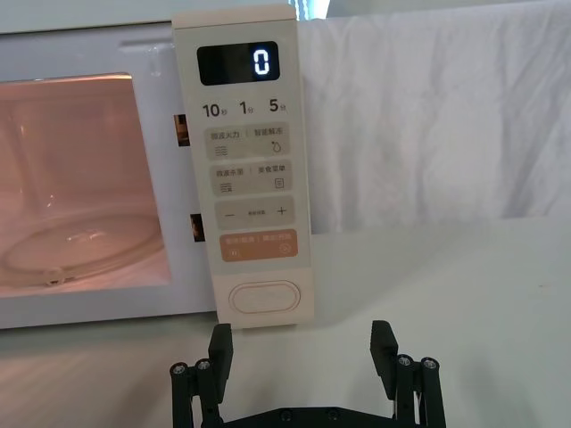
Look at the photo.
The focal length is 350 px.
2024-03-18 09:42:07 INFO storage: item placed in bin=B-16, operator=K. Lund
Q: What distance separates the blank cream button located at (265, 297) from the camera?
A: 28.3 centimeters
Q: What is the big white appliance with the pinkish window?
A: A microwave oven
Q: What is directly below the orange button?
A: A wide, rounded cream button
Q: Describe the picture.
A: A microwave with its lit display and buttons sits on a pale surface in front of a white cloth, with two black gripper fingers at the bottom edge.
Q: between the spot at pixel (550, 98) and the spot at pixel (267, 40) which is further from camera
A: the spot at pixel (550, 98)
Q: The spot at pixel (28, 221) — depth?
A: 48.8 centimeters
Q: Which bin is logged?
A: The logged bin is B-16.
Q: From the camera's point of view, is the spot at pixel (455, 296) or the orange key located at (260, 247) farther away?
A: the spot at pixel (455, 296)
